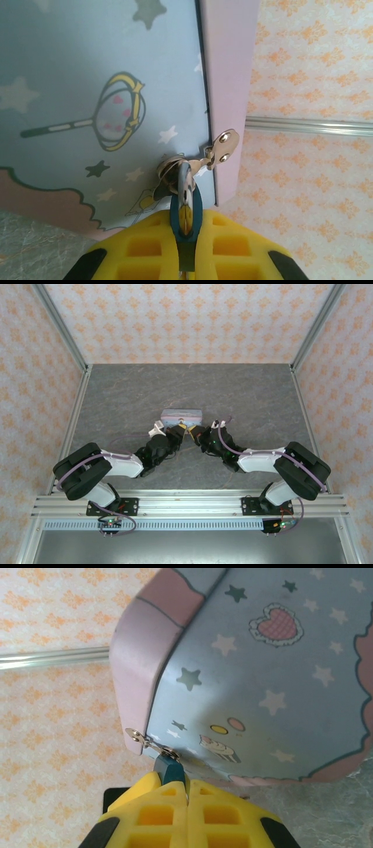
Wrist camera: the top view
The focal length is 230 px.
Query: Let me know the depth of the spot at pixel (370,191). [meters] Number only.
Result: 0.673
Query: I want to know how far the padlock at (195,210) is from the camera. [meters] Number only.
Result: 0.079
Query: How far into the scene is the silvery shackle at (185,177), counting from the camera? [meters] Number only.
Result: 0.077
Query: What's nearer the camera in this picture, the spot at pixel (174,228) or the spot at pixel (337,152)?
Result: spot at pixel (174,228)
Query: From where this photo was taken, how far away is the spot at pixel (355,93)? [meters] Number only.
Result: 0.644
Query: How much distance separates the camera from the spot at pixel (319,133)? [meters] Number only.
Result: 0.787
